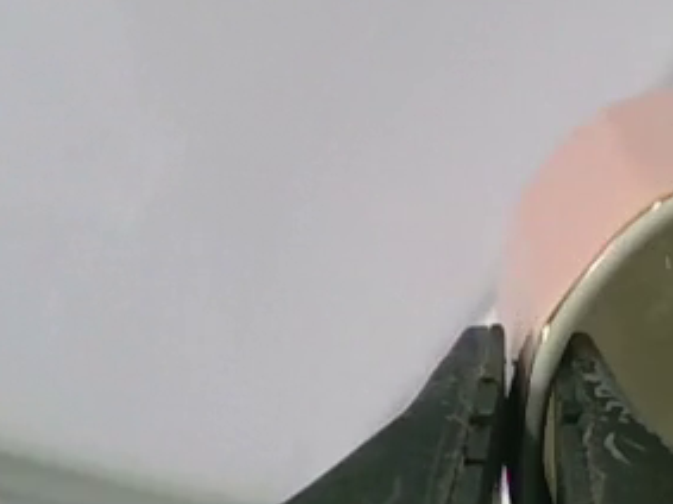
* **more distant: point column 329, row 129 or point column 153, row 341:** point column 153, row 341
* **point column 84, row 79 depth from viewpoint:** 0.573m
* **point column 445, row 198 observed depth:** 0.631m
* **point column 224, row 22 depth (from camera):** 0.553m
* **point column 89, row 96 depth (from camera):** 0.578m
